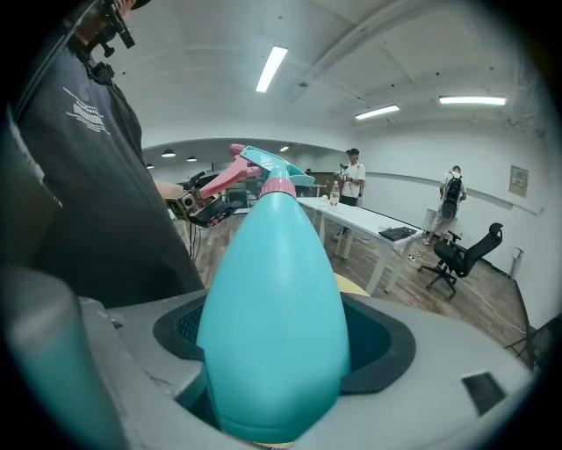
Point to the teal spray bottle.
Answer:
(273,300)

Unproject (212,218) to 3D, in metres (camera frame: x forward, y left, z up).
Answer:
(0.322, 0.172, 0.014)

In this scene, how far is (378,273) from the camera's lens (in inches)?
35.43

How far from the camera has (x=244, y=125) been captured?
3227 millimetres

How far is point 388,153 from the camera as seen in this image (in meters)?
3.504

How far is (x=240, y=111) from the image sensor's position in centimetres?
300.0

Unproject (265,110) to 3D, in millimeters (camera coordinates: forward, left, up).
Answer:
(3188, 385, 3322)

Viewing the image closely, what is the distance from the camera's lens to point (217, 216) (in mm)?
332

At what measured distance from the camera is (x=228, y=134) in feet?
10.509

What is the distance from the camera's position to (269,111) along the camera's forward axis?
3.229 meters

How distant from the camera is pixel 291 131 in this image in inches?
145.73
